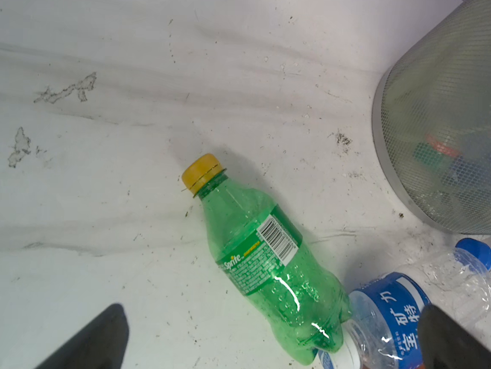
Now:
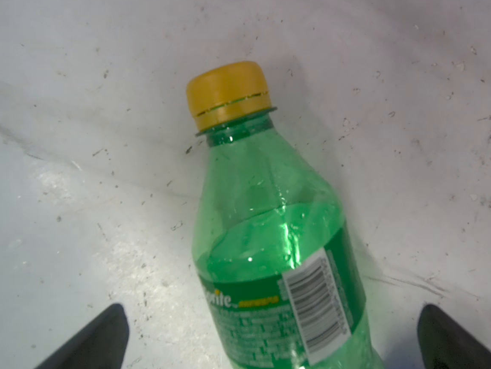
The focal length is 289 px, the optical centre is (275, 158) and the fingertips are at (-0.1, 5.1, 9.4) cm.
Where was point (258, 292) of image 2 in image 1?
[250, 244]
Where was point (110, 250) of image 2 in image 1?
[160, 292]
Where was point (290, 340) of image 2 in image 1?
[272, 258]
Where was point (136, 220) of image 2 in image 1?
[169, 267]
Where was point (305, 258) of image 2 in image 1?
[264, 220]
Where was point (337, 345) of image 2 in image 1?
[293, 253]
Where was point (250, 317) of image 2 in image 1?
[251, 258]
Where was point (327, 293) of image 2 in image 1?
[279, 231]
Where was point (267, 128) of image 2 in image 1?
[225, 178]
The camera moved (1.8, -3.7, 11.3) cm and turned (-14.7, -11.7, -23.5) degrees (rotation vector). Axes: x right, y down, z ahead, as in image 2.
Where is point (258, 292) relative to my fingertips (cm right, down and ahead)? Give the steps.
Match in image 1: (250, 244)
Lens distortion: small
Without the rotation = (250, 244) rotated by (14.7, 11.7, 23.5) degrees = (292, 164)
Disparity in y = 164 - 292 = -128 px
Pixels from centre = 164 - 158 = 6 px
Depth = (focal length * move down - pixels from centre * move ahead) / disparity = (289 * (-3.7) - 6 * 11.3) / (-128) = (-1069.3 - 67.8) / (-128) = -1137.1 / (-128) = 8.9 cm
Right of the camera ≈ -0.5 cm
Down from the camera ≈ 3.9 cm
From the fingertips = (right, down, depth) - fingertips = (-0.5, 3.9, 8.9) - (-0.1, 5.1, 9.4) = (-0.4, -1.2, -0.5) cm
Between the fingers? maybe
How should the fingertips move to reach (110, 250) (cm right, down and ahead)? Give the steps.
Match in image 1: (160, 292)
Lens distortion: small
Without the rotation = (160, 292) rotated by (14.7, 11.7, 23.5) degrees = (204, 168)
Disparity in x = 204 - 110 = 94 px
Pixels from centre = 204 - 275 = -71 px
Depth = (focal length * move right - pixels from centre * move ahead) / disparity = (289 * 1.8 - (-71) * 11.3) / 94 = (520.2 - (-802.3)) / 94 = 1322.5 / 94 = 14.1 cm
Right of the camera ≈ -8.1 cm
Down from the camera ≈ 4.2 cm
From the fingertips = (right, down, depth) - fingertips = (-8.1, 4.2, 14.1) - (-0.1, 5.1, 9.4) = (-8.0, -0.9, 4.7) cm
Between the fingers? no
